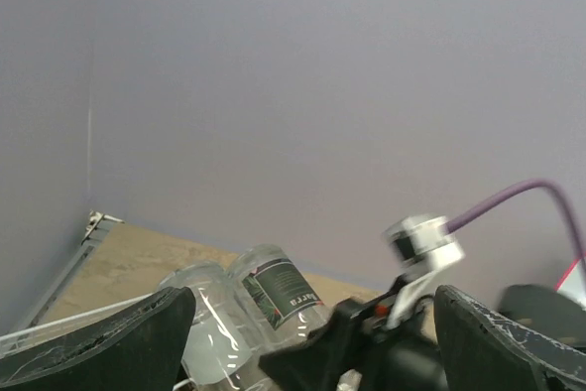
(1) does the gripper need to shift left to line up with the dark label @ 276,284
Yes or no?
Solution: Yes.
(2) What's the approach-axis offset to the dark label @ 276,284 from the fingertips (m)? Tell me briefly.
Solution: The approach depth from the fingertips to the dark label @ 276,284 is about 0.213 meters.
